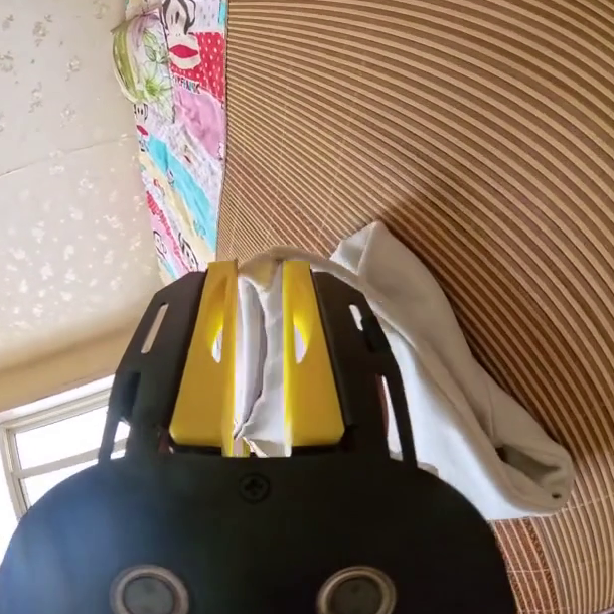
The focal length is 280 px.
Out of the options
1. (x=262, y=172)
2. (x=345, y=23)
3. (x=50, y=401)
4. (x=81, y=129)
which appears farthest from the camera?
(x=50, y=401)

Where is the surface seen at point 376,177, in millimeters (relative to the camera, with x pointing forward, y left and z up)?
(272, -76, 129)

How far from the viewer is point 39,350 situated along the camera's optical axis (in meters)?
1.804

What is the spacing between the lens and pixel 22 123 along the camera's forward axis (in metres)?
0.669

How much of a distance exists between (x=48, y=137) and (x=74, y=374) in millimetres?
2031

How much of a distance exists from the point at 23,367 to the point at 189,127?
9.114ft

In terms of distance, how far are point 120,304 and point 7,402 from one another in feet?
4.871

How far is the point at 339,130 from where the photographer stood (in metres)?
0.276

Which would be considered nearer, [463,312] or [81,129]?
[463,312]

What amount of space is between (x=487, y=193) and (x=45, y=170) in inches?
68.79

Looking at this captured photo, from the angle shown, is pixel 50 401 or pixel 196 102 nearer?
pixel 196 102

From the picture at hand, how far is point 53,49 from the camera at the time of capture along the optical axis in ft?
1.741

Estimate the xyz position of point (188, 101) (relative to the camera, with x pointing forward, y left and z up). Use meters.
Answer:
(0.571, 0.291, 0.539)

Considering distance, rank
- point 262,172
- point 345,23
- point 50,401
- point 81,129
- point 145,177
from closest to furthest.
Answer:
point 345,23 → point 262,172 → point 81,129 → point 145,177 → point 50,401

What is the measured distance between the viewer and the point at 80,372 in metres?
1.975

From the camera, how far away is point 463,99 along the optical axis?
16.9cm

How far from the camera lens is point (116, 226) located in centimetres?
148.1

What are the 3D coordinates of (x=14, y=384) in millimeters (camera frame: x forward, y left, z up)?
(1626, 2564, -830)

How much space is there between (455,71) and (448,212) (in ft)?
0.386

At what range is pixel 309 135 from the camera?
315 millimetres

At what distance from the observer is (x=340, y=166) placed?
302 millimetres

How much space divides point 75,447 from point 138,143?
2608mm
